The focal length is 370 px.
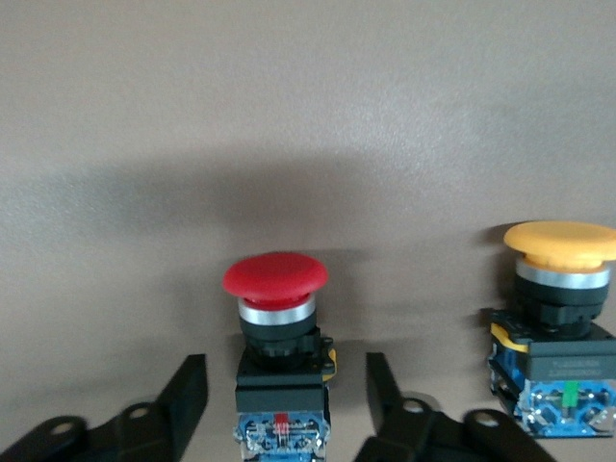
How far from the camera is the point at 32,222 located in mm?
153

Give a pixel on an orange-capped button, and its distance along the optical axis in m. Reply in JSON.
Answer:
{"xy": [558, 308], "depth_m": 0.126}

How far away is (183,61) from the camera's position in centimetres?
14.2

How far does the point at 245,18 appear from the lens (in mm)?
139

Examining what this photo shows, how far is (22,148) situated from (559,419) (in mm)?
230

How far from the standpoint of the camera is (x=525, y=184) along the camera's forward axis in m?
0.148

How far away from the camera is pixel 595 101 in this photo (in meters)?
0.143

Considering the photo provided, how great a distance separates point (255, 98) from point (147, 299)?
0.311 feet

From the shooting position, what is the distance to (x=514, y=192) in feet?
0.487

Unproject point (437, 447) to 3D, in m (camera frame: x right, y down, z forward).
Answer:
(0.035, 0.059, 0.101)

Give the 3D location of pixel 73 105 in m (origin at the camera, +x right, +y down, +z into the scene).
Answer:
(-0.093, -0.050, 0.145)

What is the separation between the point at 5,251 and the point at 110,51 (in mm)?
94

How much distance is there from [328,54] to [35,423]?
206 millimetres

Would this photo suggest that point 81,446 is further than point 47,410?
No

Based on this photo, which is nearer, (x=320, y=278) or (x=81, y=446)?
(x=81, y=446)

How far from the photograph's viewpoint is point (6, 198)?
0.152 metres

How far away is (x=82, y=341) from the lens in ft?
0.529

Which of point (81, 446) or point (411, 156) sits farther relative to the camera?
point (411, 156)
